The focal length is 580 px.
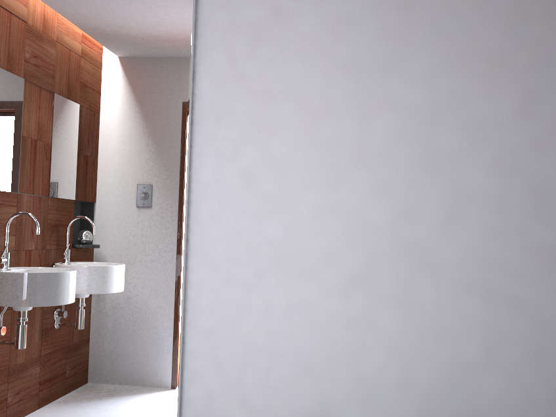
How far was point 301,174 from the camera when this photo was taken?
4.81 ft

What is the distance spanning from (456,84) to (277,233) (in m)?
0.58

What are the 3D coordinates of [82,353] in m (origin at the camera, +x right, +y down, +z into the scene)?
(-0.50, 0.37, 1.51)

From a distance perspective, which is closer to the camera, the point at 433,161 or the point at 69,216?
the point at 433,161

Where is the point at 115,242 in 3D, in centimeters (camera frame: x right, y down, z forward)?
(-42, 9, 151)

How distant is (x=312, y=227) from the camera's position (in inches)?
57.3

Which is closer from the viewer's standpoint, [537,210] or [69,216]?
[537,210]

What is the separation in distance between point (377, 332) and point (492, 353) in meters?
0.28

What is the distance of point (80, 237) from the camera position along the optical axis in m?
1.52

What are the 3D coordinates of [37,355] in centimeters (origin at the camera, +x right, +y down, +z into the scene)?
(-62, 38, 152)

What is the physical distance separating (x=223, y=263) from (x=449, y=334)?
58cm

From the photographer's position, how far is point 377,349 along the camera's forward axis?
1.42 m

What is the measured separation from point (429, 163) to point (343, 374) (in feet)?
1.84

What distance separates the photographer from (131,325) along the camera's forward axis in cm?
149

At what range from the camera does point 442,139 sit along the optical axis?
142 centimetres

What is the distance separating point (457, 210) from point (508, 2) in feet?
1.72

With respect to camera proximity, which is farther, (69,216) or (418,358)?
(69,216)

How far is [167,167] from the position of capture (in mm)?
1496

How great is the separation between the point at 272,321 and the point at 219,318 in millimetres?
135

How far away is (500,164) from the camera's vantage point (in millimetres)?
1396

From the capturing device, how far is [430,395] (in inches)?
55.0
